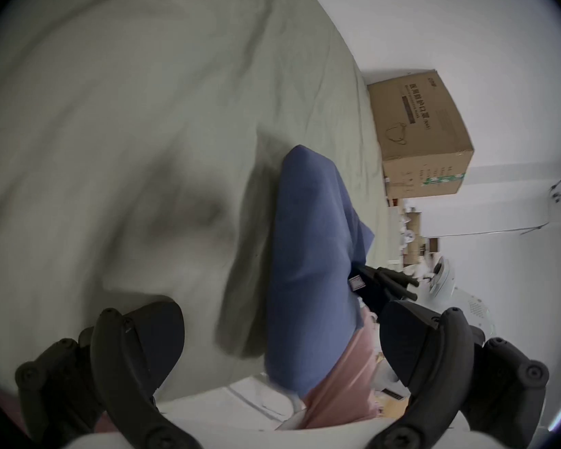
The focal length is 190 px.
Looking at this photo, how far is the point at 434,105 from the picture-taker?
26.50 inches

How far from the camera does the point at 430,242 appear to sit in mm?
2422

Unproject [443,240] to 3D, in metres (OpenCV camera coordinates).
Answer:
(2.499, 0.280, 2.305)

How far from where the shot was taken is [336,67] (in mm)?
366

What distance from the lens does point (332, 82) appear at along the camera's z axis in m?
0.319

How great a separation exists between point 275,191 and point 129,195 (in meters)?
0.111

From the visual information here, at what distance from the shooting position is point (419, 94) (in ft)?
2.394

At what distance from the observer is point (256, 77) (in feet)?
0.476

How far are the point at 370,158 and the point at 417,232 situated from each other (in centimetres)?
150.9

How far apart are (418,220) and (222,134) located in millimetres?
2022

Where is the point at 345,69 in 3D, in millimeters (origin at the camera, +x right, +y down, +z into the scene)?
(203, -482, 458)

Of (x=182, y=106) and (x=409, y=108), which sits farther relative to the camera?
(x=409, y=108)

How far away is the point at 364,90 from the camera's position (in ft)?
2.546

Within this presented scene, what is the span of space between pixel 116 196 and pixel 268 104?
148mm

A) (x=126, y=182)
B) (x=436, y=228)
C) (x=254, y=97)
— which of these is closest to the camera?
(x=126, y=182)

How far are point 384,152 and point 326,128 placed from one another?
740mm

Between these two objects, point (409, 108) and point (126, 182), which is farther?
point (409, 108)

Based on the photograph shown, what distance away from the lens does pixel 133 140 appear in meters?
0.075

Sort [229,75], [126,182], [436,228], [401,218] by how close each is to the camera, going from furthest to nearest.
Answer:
[436,228], [401,218], [229,75], [126,182]

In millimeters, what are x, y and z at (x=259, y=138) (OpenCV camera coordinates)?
(-18, -70, 149)

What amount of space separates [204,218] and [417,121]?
109.0cm

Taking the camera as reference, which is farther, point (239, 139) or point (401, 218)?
point (401, 218)

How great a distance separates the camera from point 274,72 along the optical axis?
0.546ft
